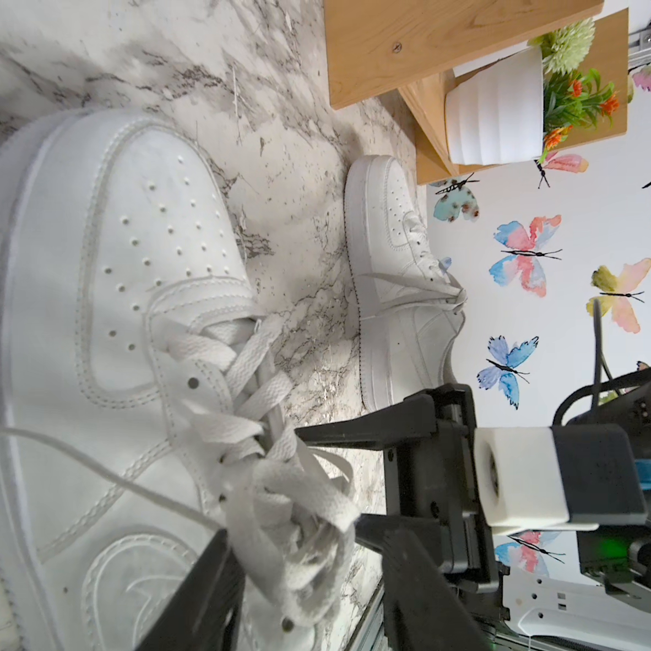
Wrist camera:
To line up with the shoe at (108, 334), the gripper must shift left.
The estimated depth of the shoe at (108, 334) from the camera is 5 inches.
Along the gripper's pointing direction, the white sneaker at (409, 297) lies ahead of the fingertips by 12 inches.
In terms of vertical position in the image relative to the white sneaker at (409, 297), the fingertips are further down.
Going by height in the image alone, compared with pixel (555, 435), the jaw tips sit lower.
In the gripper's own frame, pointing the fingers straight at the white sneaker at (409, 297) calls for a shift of 4 inches right and 2 inches down.
